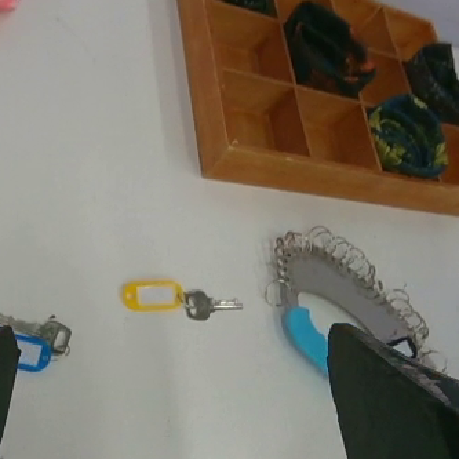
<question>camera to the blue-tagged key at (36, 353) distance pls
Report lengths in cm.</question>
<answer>Roughly 35.6 cm</answer>
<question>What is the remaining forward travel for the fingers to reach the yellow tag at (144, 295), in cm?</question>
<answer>Roughly 16.4 cm</answer>
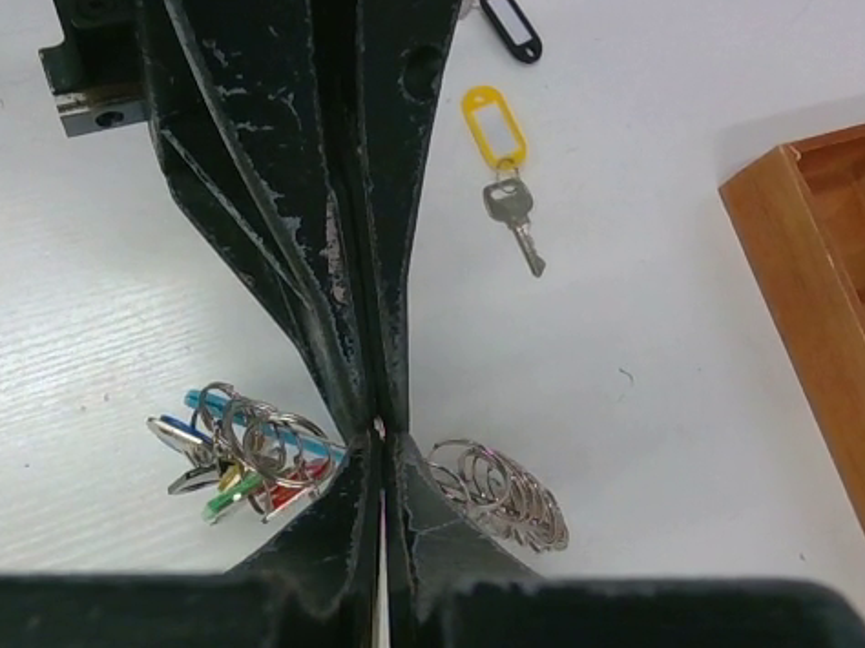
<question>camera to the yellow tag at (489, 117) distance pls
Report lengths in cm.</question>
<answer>Roughly 36.8 cm</answer>
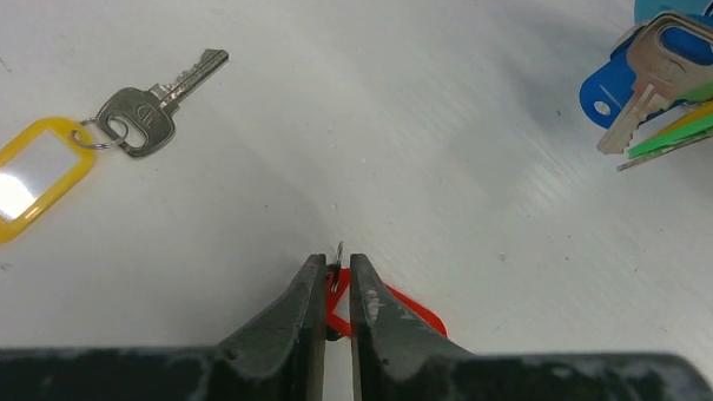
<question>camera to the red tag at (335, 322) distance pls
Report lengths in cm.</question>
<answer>Roughly 15.0 cm</answer>
